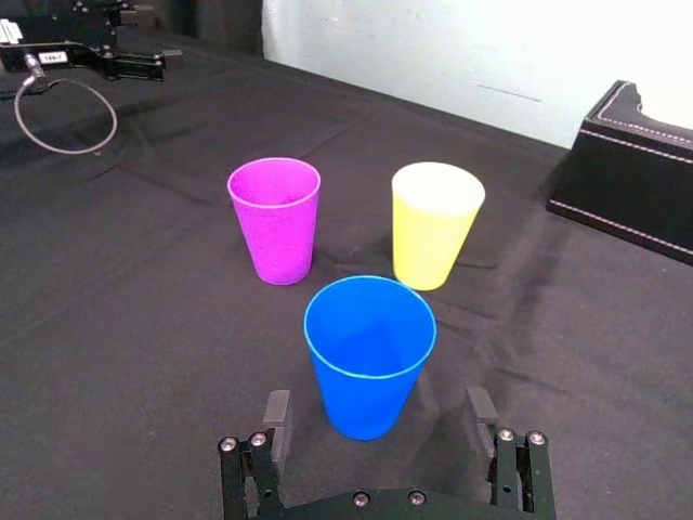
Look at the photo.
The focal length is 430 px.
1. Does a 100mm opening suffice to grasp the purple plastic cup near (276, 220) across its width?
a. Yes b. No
a
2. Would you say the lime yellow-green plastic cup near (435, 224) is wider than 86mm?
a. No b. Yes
a
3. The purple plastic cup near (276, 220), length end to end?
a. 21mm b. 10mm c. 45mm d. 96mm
d
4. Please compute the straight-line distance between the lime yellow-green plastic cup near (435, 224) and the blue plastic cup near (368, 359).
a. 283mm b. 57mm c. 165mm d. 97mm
d
